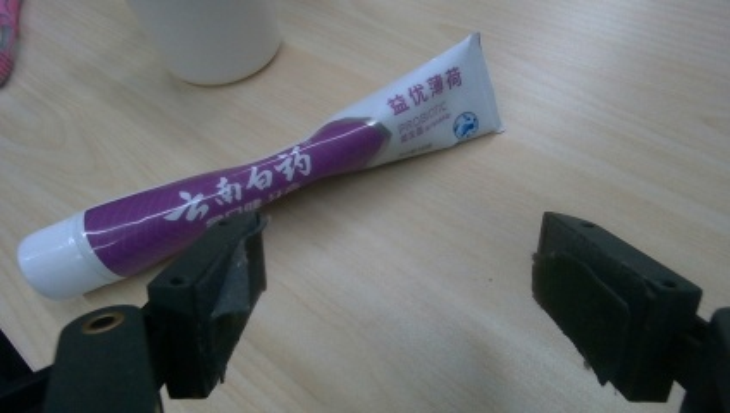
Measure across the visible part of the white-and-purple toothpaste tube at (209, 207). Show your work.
Physical size ≈ 19.1 cm
Edges: (35, 287), (489, 81)
Size in pixels = √((489 - 35)² + (287 - 81)²) = 499 px
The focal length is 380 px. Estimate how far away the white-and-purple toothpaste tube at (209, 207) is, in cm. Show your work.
Depth = focal length × physical size / size in pixels = 380 × 19.1 / 499 = 14.5 cm
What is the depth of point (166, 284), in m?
0.062
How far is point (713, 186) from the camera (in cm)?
15.8
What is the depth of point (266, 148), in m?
0.182
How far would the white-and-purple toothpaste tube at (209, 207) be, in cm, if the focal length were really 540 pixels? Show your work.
Depth = focal length × physical size / size in pixels = 540 × 19.1 / 499 = 20.7 cm
